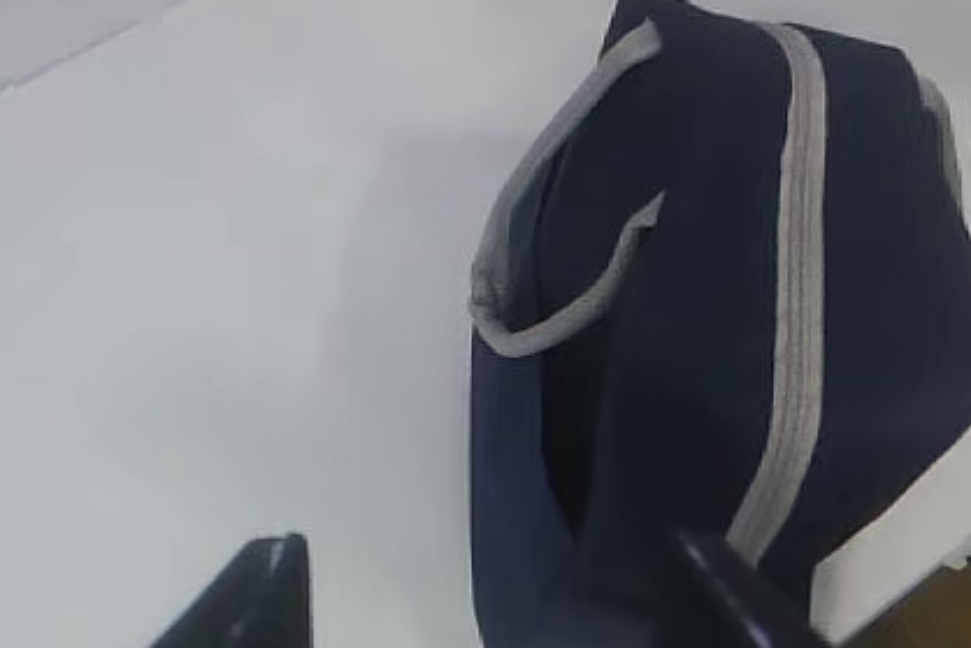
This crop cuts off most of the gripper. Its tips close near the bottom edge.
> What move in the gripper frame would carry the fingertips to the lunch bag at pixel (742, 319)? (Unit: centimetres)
You'd move 8.2 centimetres right, 5.4 centimetres down and 22.8 centimetres forward.
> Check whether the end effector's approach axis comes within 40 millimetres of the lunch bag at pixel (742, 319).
No.
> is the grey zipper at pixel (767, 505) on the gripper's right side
Yes.
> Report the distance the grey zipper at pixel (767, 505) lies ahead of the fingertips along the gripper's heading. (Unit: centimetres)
21.0 centimetres more.
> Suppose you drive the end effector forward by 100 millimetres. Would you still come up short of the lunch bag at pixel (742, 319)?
Yes.
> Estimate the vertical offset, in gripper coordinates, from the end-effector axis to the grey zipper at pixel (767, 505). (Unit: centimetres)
You'd move 10.9 centimetres down.
